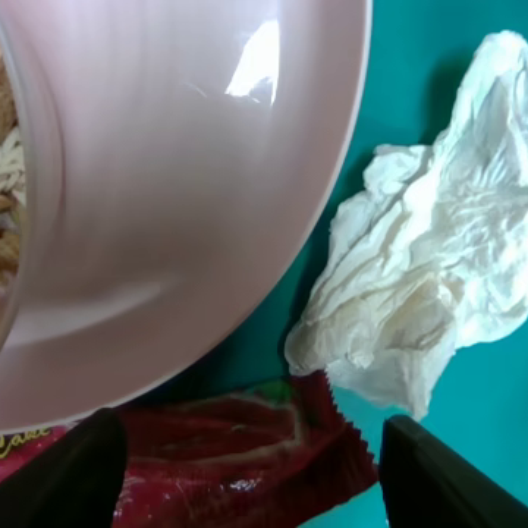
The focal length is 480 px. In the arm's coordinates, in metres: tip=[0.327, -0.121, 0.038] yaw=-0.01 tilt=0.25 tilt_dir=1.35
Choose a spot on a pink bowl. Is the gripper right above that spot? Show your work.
Pink bowl: at (167, 191)
Going straight down, the gripper lands at: (244, 355)
Offset right in the image ~ -0.019 m
Offset up in the image ~ 0.046 m
Image right, in the arm's axes = (cos(yaw), sin(yaw)) = (cos(-0.01), sin(-0.01)) = (1.000, -0.010)
Image up, in the arm's axes = (-sin(yaw), cos(yaw)) = (0.010, 1.000)
Move = offset right * image right + offset up * image up = -0.019 * (1.000, -0.010) + 0.046 * (0.010, 1.000) = (-0.019, 0.046) m
Goal = tip + move = (0.327, -0.121) + (-0.019, 0.046) = (0.308, -0.075) m
Distance to move = sqrt((-0.019)**2 + 0.046**2) = 0.050 m
Lined up (within 0.02 m)? 0.050 >= 0.02, so no
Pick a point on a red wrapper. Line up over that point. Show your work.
Red wrapper: at (223, 439)
Going straight down, the gripper lands at: (244, 355)
Offset right in the image ~ -0.006 m
Offset up in the image ~ -0.009 m
Image right, in the arm's axes = (cos(yaw), sin(yaw)) = (cos(-0.01), sin(-0.01)) = (1.000, -0.010)
Image up, in the arm's axes = (-sin(yaw), cos(yaw)) = (0.010, 1.000)
Move = offset right * image right + offset up * image up = -0.006 * (1.000, -0.010) + (-0.009) * (0.010, 1.000) = (-0.006, -0.009) m
Goal = tip + move = (0.327, -0.121) + (-0.006, -0.009) = (0.321, -0.130) m
Distance to move = sqrt((-0.006)**2 + (-0.009)**2) = 0.011 m
Lined up already (within 0.02 m)? 0.011 < 0.02, so yes
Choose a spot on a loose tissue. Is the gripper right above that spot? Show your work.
Loose tissue: at (446, 264)
Going straight down, the gripper lands at: (244, 355)
Offset right in the image ~ 0.048 m
Offset up in the image ~ 0.030 m
Image right, in the arm's axes = (cos(yaw), sin(yaw)) = (cos(-0.01), sin(-0.01)) = (1.000, -0.010)
Image up, in the arm's axes = (-sin(yaw), cos(yaw)) = (0.010, 1.000)
Move = offset right * image right + offset up * image up = 0.048 * (1.000, -0.010) + 0.030 * (0.010, 1.000) = (0.048, 0.030) m
Goal = tip + move = (0.327, -0.121) + (0.048, 0.030) = (0.375, -0.091) m
Distance to move = sqrt(0.048**2 + 0.030**2) = 0.057 m
Lined up (within 0.02 m)? 0.057 >= 0.02, so no
